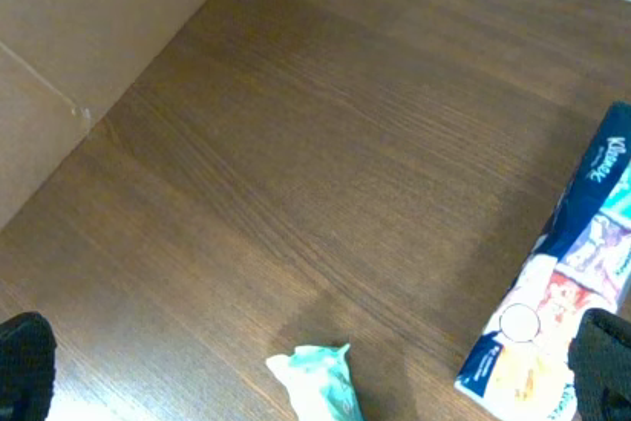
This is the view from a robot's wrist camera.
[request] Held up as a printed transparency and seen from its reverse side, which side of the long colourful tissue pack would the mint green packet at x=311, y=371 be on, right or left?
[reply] Right
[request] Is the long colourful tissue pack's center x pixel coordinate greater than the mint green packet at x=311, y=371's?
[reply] Yes
